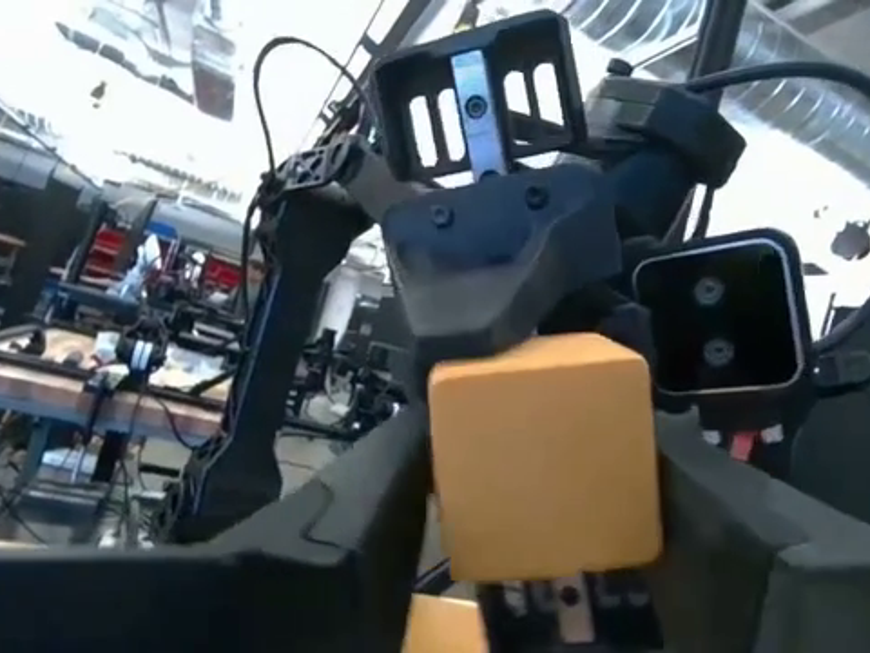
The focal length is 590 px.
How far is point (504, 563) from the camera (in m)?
0.085
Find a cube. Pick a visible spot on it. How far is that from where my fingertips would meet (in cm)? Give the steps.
Where the fingertips would meet: at (528, 434), depth ≈ 11.0 cm
Cube: at (544, 454), depth ≈ 8.3 cm
Ahead = object depth - fingertip depth = 8.3 - 11.0 = -2.7 cm
Right of the fingertips ≈ 0.0 cm
Down from the fingertips ≈ -0.2 cm
Distance = sqrt(ahead^2 + right^2 + down^2) = sqrt((-2.7)^2 + 0.0^2 + (-0.2)^2) = 2.7 cm
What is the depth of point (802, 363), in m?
0.164
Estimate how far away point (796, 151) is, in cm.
294.9
